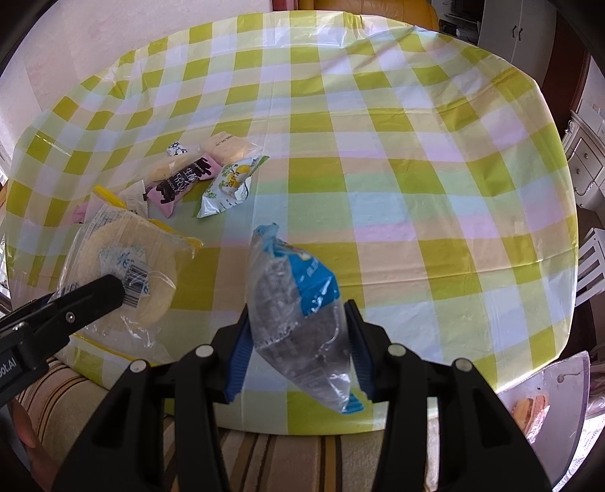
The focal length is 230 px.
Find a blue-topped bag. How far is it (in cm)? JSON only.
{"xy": [299, 314], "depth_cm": 8.3}
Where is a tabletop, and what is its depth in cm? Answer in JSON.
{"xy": [378, 125], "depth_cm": 26.8}
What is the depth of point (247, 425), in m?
0.119
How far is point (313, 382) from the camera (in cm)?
8.7
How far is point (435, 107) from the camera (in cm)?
26.3
